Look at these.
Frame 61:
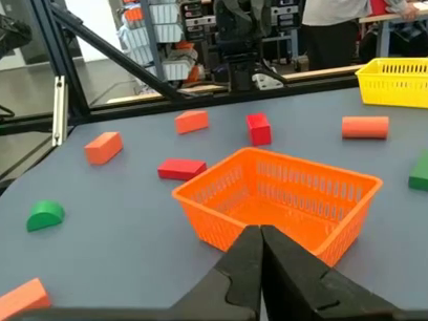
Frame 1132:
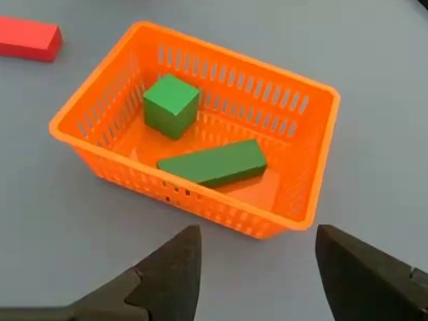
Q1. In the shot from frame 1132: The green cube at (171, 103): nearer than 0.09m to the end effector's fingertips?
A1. Nope.

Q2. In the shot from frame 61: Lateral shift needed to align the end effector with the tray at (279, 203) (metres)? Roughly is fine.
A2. Laterally, the tray at (279, 203) lies away from the gripper tips by 0.04m to the right.

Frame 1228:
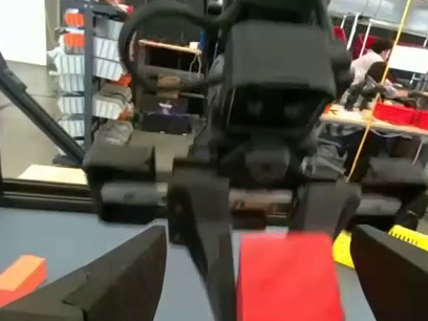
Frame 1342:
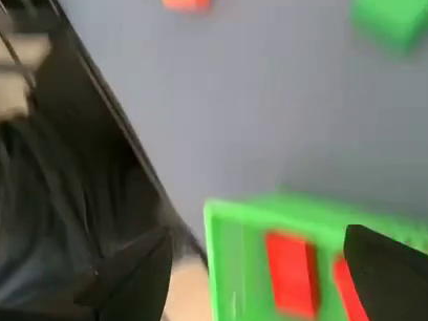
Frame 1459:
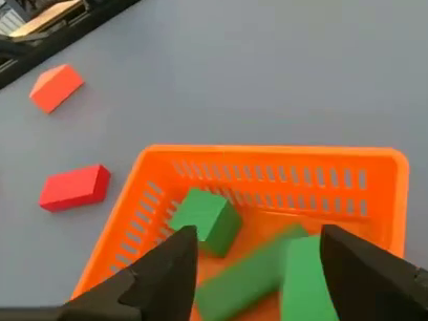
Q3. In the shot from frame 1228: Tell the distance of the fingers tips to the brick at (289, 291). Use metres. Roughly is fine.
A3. The gap between the jaw tips and the brick at (289, 291) is about 0.02m.

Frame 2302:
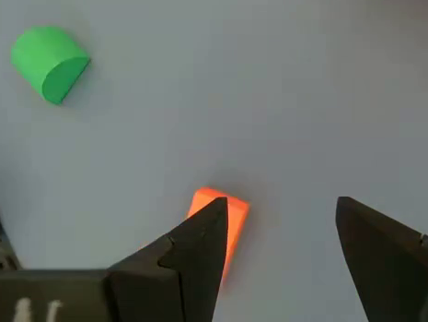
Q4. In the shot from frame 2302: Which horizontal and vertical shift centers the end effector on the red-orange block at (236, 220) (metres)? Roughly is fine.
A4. Getting the TCP in line with the red-orange block at (236, 220) takes 0.02m to the left and 0.03m down.

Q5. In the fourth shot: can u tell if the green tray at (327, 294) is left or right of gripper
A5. Aligning the TCP with the green tray at (327, 294) requires a shift to the right.

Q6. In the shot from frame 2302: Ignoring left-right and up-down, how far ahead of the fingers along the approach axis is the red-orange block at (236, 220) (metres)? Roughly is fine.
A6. Ignoring sideways offset, the red-orange block at (236, 220) is ahead of the fingertips along the gripper's pointing direction by 0.04m.

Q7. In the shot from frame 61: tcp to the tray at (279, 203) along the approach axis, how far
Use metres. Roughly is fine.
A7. Projected onto the approach axis, the distance from the fingertips to the tray at (279, 203) comes to 0.23m.

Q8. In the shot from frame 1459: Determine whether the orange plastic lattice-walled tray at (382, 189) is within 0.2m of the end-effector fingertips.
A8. Yep.

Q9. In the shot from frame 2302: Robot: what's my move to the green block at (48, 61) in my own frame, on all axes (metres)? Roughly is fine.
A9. For the tool tip to get to the green block at (48, 61), move it 0.13m to the left, 0.05m up and 0.08m forward.

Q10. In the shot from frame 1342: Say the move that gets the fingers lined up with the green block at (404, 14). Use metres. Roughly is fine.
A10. In the plane normal to the approach direction, the tool must move to align with the green block at (404, 14) by 0.06m to the right and 0.07m up.

